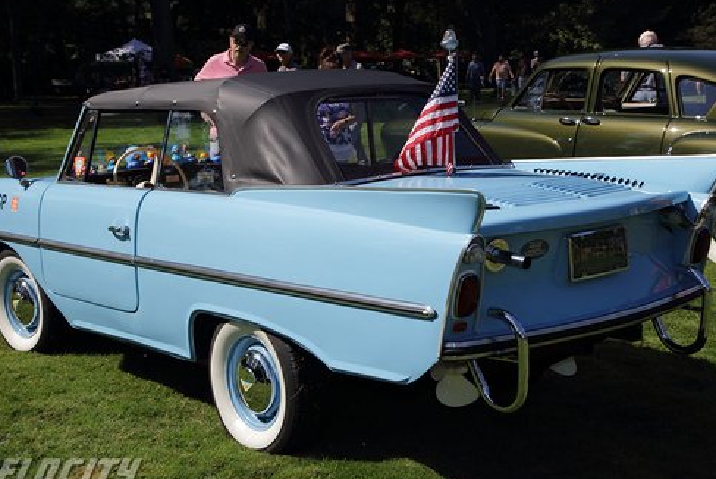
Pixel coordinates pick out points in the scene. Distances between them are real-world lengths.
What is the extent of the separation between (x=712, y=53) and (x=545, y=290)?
5079 mm

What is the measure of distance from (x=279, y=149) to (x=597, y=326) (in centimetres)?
155

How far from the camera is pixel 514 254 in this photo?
320 cm

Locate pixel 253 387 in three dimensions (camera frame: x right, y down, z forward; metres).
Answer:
(-0.46, 0.64, 3.94)

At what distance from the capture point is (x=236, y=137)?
13.5 ft

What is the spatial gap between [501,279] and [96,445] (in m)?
1.99

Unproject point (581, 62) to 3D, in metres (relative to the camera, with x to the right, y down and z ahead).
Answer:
(2.03, -1.61, 8.19)

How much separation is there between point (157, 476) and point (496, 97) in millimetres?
32509

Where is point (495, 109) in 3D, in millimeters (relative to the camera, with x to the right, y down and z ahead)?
(1374, -1300, 9042)

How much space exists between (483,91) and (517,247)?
41.0 meters

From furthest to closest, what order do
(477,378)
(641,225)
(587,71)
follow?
(587,71) > (641,225) > (477,378)

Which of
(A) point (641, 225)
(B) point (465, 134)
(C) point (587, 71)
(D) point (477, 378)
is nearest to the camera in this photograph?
(D) point (477, 378)

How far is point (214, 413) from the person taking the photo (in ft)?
14.4

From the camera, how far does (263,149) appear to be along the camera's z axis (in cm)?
400

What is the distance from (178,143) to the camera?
14.5 ft

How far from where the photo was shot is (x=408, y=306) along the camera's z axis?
3.16m

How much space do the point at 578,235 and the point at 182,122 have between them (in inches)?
78.5

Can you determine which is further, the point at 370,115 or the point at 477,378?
the point at 370,115

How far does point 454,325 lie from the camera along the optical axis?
3140 mm

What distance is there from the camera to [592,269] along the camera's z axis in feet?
11.7

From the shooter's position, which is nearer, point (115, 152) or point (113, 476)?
point (113, 476)

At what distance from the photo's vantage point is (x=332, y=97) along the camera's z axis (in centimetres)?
424

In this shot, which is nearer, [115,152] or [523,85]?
[115,152]
